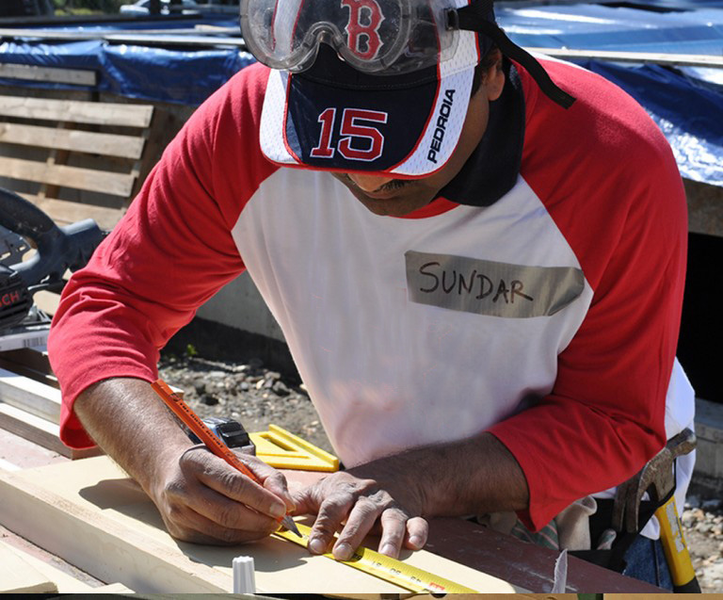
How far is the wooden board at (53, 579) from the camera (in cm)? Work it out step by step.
Edge pixels: (0, 588), (131, 591)
Real span ≈ 19.4 cm
Span in the image = sqrt((131 - 0)^2 + (591 - 588)^2) = 131 px
Focal length ≈ 1010 px
Distance = focal length * real span / span in the image = 1010 * 19.4 / 131 = 149.6 cm
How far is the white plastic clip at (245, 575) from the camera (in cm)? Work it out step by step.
Edge pixels: (243, 556), (244, 594)
Real span ≈ 4.6 cm
Span in the image = sqrt((244 - 243)^2 + (594 - 556)^2) = 38 px
Distance = focal length * real span / span in the image = 1010 * 4.6 / 38 = 122.3 cm
